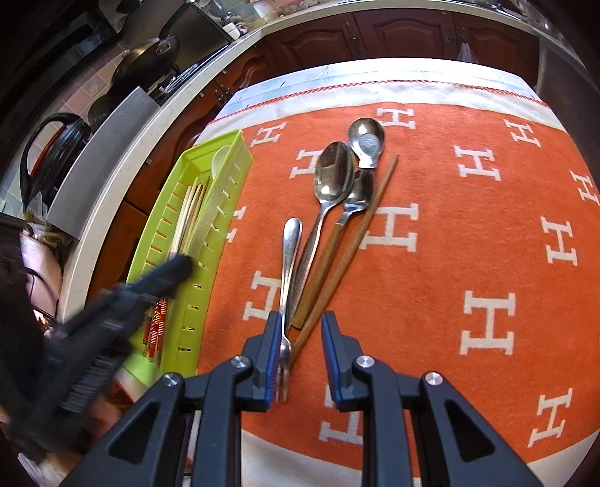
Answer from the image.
Operator: So how far away from us is point (216, 341) in this picture (cm)?
Robot: 19.2 cm
Operator: So how far away from us is point (311, 364) in this picture (cm)?
Robot: 15.5 cm
Operator: So how far away from us is point (456, 307) in this picture (cm)?
Robot: 13.0 cm
Operator: So how far away from us is point (305, 184) in this picture (cm)?
Robot: 22.3 cm
Operator: So how far away from us is point (353, 257) in this picture (cm)?
Robot: 17.4 cm
Operator: So how far away from us is point (260, 453) in this picture (cm)?
Robot: 13.5 cm
Operator: Checking: how far is point (489, 334) from my camera right now (cm)?
Robot: 11.2 cm
